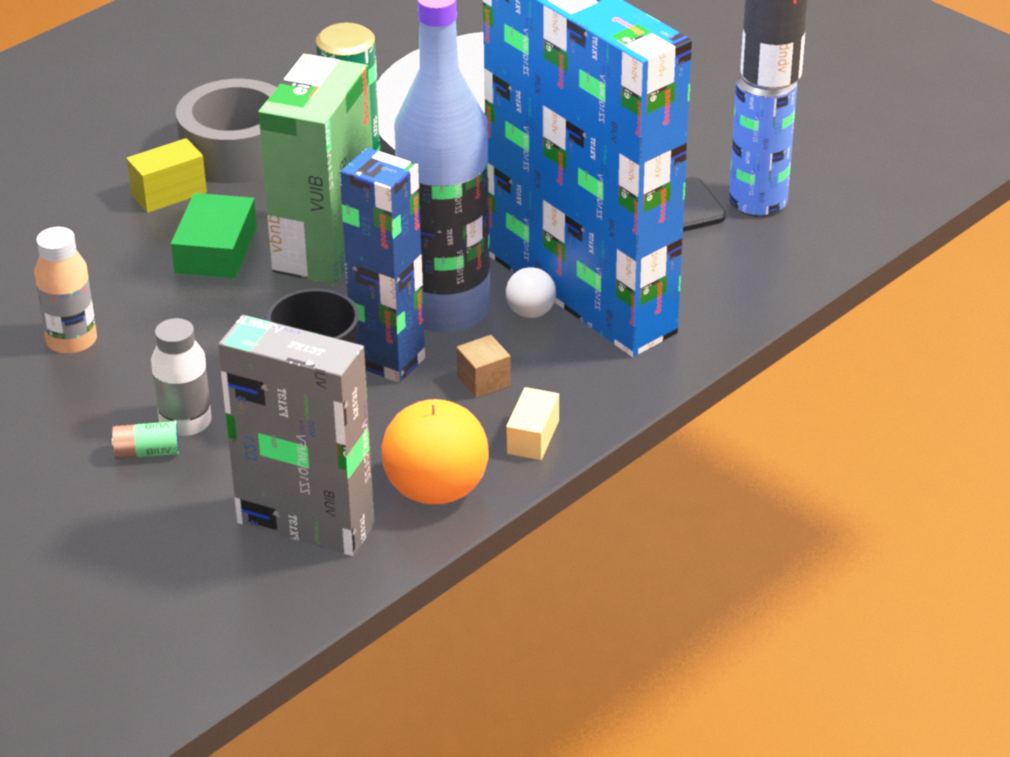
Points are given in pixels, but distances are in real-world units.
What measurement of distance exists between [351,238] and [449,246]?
10.1 cm

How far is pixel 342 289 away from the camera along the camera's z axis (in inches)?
79.96

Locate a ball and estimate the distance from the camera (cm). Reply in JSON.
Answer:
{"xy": [530, 293], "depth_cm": 196.8}

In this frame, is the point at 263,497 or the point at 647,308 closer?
the point at 263,497

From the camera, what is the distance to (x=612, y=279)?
1928 mm

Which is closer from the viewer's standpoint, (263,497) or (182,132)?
(263,497)

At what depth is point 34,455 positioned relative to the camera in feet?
6.109

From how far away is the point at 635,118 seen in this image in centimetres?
181.0

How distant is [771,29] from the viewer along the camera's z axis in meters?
1.987

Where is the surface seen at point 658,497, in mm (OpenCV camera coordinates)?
(186, 144, 2827)

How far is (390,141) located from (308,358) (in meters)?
0.540

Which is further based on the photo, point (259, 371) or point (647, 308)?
point (647, 308)

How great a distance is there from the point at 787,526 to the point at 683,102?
3.449 feet

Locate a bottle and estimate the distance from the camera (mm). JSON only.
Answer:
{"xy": [448, 176], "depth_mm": 1883}

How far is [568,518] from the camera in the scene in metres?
2.799

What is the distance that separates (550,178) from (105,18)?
2.206 ft

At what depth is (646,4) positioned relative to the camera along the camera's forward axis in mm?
2411

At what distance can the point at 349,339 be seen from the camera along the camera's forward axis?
183.6 centimetres

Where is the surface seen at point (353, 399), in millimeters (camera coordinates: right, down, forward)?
(-109, 15, 1690)
